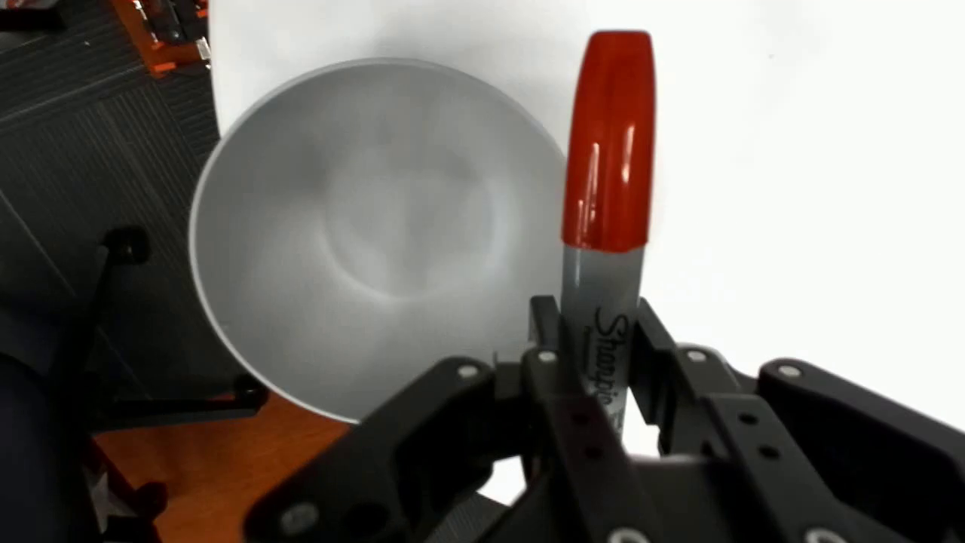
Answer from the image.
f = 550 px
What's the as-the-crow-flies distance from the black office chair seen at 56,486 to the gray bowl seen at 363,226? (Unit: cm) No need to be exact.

Roughly 70 cm.

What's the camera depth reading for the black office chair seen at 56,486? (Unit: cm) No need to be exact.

It's 71 cm away.

